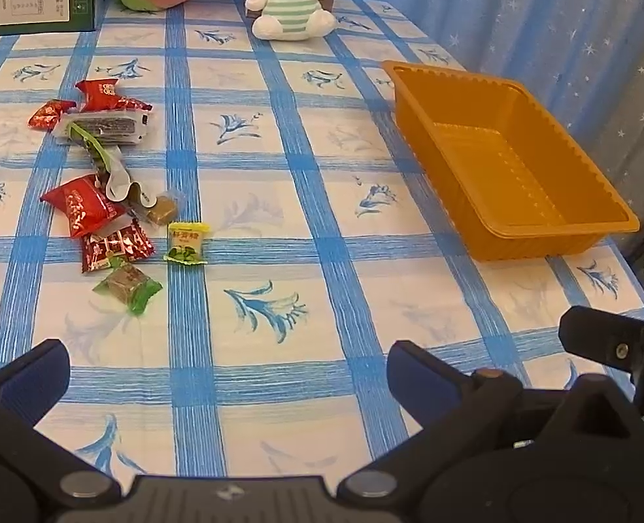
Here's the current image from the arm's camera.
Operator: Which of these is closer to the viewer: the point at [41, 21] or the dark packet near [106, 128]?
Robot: It looks like the dark packet near [106, 128] is nearer.
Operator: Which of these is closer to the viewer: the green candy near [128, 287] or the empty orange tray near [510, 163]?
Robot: It looks like the green candy is nearer.
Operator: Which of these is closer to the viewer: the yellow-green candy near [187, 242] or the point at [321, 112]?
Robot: It looks like the yellow-green candy near [187, 242] is nearer.
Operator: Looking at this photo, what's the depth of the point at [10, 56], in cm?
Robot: It's roughly 48.6 centimeters from the lens.
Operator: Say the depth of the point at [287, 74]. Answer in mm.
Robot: The depth is 580 millimeters.
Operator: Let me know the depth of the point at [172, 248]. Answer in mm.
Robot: Its depth is about 350 millimeters.
